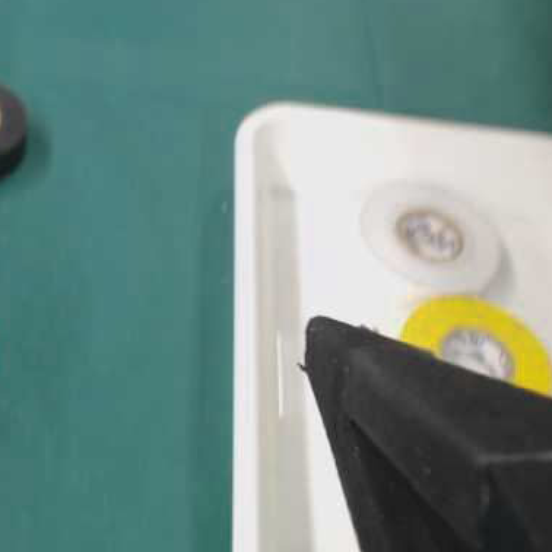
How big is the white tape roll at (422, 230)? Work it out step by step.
Physical span ≈ 7.9 cm
Edges: (370, 197), (492, 278)
Span in the image = √((492 − 370)² + (278 − 197)²) = 146 px
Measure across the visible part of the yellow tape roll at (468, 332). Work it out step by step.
Physical span ≈ 6.8 cm
Edges: (414, 312), (551, 362)
Span in the image = √((551 − 414)² + (362 − 312)²) = 146 px
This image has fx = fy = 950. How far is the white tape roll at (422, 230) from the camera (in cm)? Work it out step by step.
Depth = focal length × physical span ÷ span in the image = 950 × 7.9 ÷ 146 = 51.4 cm
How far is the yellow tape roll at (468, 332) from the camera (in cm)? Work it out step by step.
Depth = focal length × physical span ÷ span in the image = 950 × 6.8 ÷ 146 = 44.2 cm
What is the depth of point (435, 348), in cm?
44.8
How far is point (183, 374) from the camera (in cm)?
44.5
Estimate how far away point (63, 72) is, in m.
0.567
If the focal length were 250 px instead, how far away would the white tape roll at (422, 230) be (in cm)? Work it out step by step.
Depth = focal length × physical span ÷ span in the image = 250 × 7.9 ÷ 146 = 13.5 cm
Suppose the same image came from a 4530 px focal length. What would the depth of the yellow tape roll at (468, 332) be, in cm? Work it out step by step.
Depth = focal length × physical span ÷ span in the image = 4530 × 6.8 ÷ 146 = 211.0 cm
